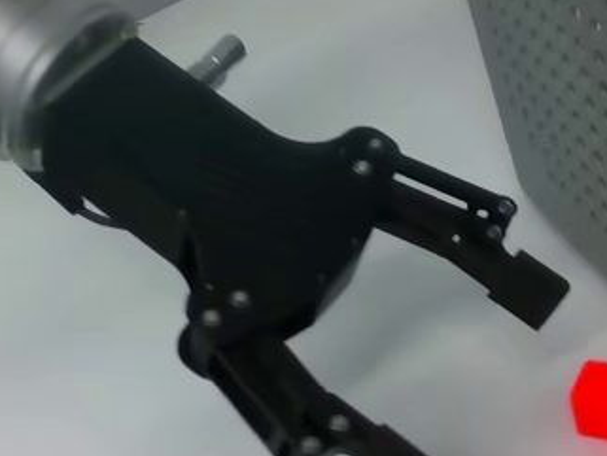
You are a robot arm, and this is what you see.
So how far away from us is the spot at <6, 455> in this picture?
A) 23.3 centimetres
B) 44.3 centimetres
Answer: B
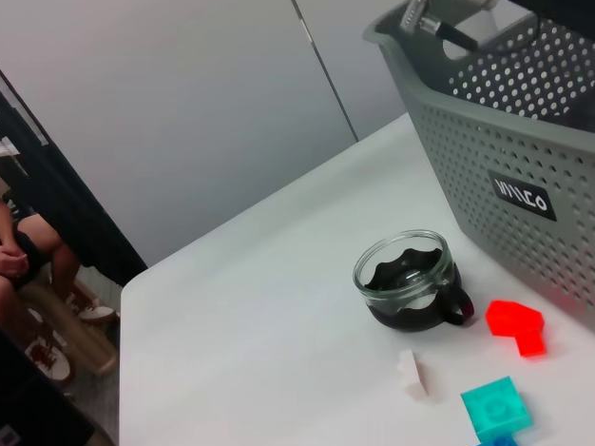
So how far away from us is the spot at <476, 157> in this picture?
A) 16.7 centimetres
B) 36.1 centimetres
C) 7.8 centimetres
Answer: B
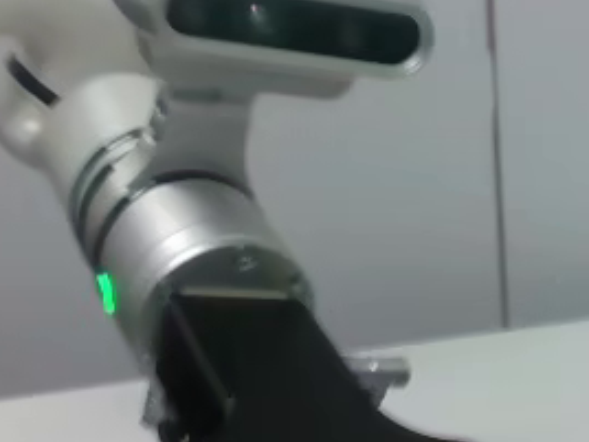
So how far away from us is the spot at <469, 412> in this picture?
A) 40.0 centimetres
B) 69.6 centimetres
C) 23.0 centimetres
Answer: B
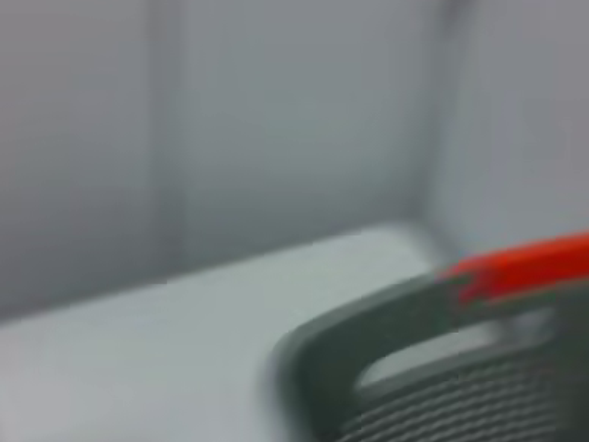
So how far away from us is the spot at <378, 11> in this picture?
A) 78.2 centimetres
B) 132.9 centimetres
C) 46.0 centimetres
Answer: A
